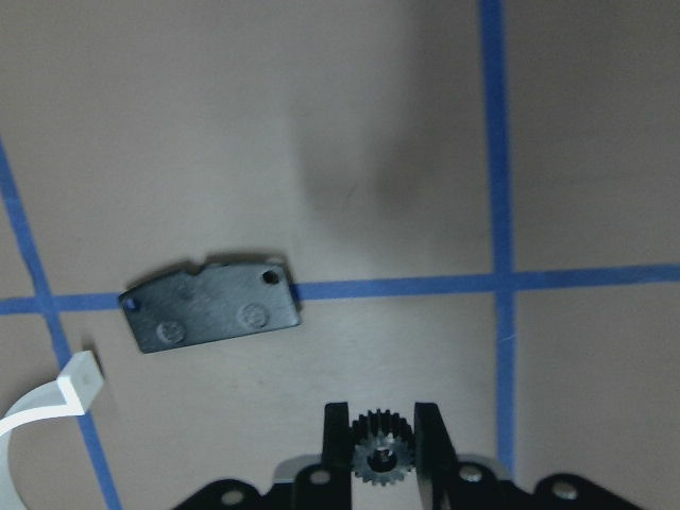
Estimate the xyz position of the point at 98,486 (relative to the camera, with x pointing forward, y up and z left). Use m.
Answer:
(0.303, -0.141, 0.151)

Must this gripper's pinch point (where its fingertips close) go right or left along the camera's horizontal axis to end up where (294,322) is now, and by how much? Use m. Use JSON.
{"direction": "left", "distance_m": 0.036}

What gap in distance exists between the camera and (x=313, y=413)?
0.902 feet

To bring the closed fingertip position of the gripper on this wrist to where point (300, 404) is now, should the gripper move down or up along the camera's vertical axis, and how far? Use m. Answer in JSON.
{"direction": "down", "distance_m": 0.024}

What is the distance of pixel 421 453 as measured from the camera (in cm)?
14.2

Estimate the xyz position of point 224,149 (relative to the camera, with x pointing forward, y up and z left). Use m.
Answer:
(0.229, 0.050, 0.055)

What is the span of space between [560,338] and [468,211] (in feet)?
0.274

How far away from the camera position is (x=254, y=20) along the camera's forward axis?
210 mm

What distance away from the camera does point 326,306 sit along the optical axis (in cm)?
25.3

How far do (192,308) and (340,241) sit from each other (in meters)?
0.081

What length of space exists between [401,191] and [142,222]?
0.417 ft

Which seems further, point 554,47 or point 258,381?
point 258,381

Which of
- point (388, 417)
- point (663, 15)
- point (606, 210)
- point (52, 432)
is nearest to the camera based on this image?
point (388, 417)

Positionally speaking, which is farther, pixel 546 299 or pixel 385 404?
pixel 385 404

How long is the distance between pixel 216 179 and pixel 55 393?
0.149 metres

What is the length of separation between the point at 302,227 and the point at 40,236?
0.134 metres

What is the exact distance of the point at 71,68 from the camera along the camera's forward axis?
221mm

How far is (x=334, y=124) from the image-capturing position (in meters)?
0.223

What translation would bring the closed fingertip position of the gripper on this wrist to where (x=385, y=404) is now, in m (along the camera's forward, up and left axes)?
(0.110, -0.023, -0.011)

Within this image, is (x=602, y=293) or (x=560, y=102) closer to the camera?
(x=560, y=102)

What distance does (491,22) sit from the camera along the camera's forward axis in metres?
0.205

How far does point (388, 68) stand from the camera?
0.213 meters

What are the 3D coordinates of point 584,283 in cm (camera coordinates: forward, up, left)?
(24.0, -1.3, -11.8)

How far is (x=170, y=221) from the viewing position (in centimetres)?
24.2

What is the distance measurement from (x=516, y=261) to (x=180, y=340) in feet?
0.565

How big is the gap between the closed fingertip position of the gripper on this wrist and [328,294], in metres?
0.100

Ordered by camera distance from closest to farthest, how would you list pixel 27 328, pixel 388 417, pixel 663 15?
1. pixel 388 417
2. pixel 663 15
3. pixel 27 328
